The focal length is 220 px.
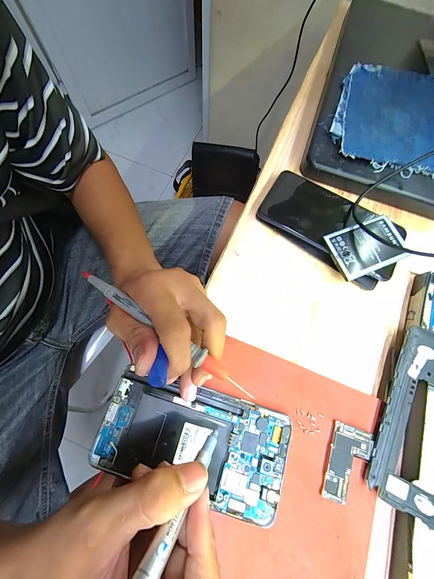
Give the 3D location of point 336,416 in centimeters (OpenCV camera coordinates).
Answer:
(10.3, 10.9, 18.7)

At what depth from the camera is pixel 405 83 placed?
0.951 ft

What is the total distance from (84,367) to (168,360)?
0.449 meters

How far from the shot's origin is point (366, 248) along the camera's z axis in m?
0.228

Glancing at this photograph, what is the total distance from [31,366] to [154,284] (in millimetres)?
348

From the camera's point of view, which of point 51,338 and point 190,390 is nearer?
point 190,390

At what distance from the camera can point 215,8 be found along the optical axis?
0.530m

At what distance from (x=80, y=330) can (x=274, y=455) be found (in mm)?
372

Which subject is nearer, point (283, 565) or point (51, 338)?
point (283, 565)

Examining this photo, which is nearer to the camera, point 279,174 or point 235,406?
point 235,406

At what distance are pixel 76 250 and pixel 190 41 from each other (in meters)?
1.603

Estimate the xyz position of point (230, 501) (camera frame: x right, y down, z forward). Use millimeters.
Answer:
(11, 159, 164)

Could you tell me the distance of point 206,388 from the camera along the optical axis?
0.185m

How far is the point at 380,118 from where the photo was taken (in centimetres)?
26.8

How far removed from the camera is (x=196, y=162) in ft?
2.834

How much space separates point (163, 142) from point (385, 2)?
4.274 ft

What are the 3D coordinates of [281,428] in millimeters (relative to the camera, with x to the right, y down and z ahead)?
(53, 114, 180)

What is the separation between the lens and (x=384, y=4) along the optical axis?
0.413m

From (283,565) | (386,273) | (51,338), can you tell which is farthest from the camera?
(51,338)

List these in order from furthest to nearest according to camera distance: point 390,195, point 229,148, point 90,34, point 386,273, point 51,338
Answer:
point 90,34
point 229,148
point 51,338
point 390,195
point 386,273

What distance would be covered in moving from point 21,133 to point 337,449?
1.310 ft

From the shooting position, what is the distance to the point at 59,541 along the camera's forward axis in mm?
107

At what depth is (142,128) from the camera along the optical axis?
134.5cm
